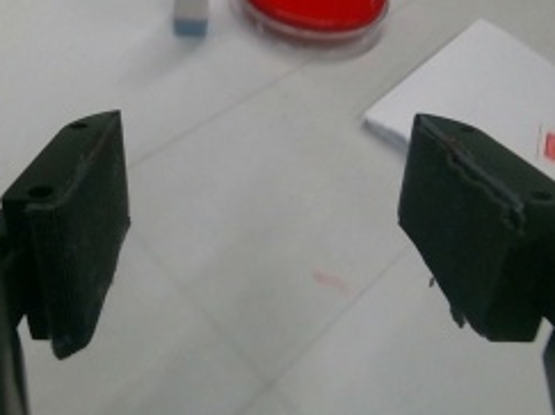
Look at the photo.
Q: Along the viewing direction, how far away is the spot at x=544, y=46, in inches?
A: Close to 10.7in.
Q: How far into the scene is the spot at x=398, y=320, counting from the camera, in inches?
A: About 6.7in.
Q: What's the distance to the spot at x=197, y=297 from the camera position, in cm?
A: About 16.0cm.
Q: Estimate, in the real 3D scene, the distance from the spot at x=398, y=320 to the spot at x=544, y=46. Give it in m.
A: Roughly 0.190m.
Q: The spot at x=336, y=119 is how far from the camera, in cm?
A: Looks like 21.6cm.
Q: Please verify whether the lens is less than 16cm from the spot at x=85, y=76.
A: Nope.
